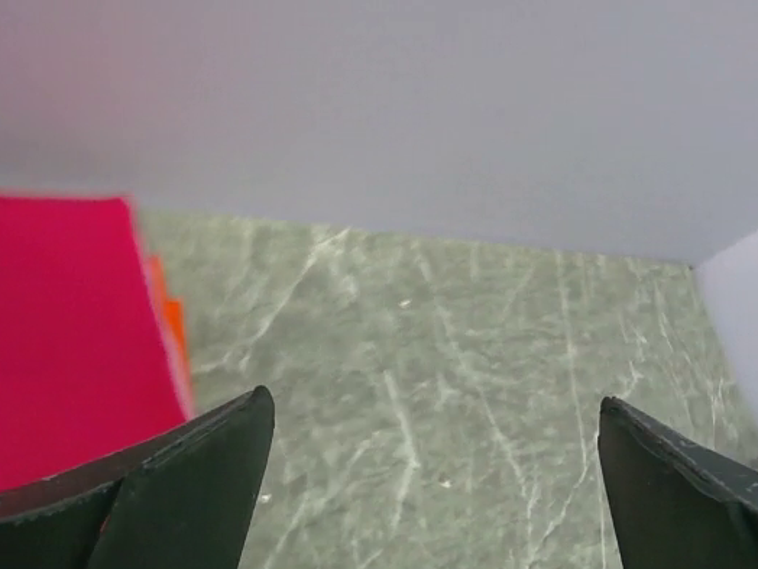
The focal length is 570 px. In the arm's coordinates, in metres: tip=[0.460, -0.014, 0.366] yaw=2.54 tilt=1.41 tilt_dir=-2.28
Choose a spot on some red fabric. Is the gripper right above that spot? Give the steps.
Red fabric: at (84, 380)
Spot straight below the gripper: (184, 554)
Error right in the image ≈ -0.095 m
Error up in the image ≈ 0.097 m
Image right, in the arm's axes = (cos(yaw), sin(yaw)) = (cos(2.54), sin(2.54)) = (-0.824, 0.566)
Image up, in the arm's axes = (-sin(yaw), cos(yaw)) = (-0.566, -0.824)
Move = error right × image right + error up × image up = -0.095 × (-0.824, 0.566) + 0.097 × (-0.566, -0.824) = (0.023, -0.134) m
New position = tip + move = (0.460, -0.014) + (0.023, -0.134) = (0.483, -0.148) m
Distance to move = √(0.023² + (-0.134)²) = 0.136 m
Lined up (within 0.02 m)? 0.136 ≥ 0.02, so no
